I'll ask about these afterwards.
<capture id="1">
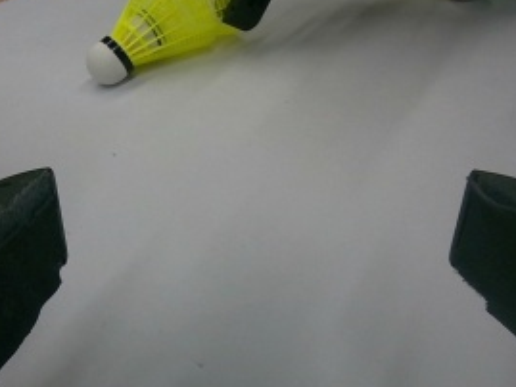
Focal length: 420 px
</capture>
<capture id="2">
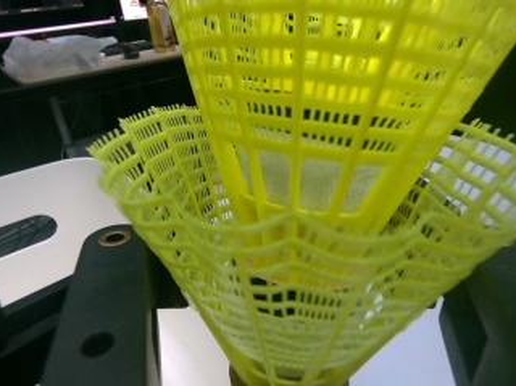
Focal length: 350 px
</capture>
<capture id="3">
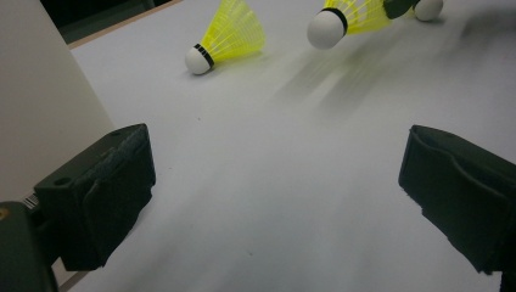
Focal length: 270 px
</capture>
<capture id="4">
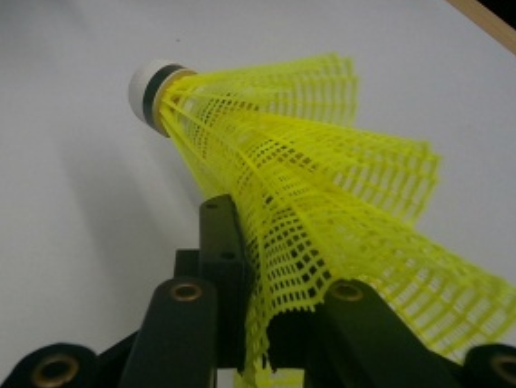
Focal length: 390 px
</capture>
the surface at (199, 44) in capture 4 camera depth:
0.265 m
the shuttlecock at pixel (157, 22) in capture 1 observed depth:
0.264 m
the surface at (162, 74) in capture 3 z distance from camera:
0.286 m
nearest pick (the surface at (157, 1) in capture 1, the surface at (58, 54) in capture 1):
the surface at (157, 1) in capture 1
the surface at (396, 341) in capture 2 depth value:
0.280 m
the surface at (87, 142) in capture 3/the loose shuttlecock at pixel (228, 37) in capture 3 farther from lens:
the loose shuttlecock at pixel (228, 37) in capture 3
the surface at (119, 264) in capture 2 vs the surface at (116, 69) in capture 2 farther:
the surface at (116, 69) in capture 2
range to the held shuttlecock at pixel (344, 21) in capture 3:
0.204 m
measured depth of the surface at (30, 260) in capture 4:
0.150 m
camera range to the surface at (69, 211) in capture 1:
0.186 m
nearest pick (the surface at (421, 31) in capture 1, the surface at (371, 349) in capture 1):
the surface at (371, 349) in capture 1
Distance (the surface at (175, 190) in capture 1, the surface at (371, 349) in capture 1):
0.108 m
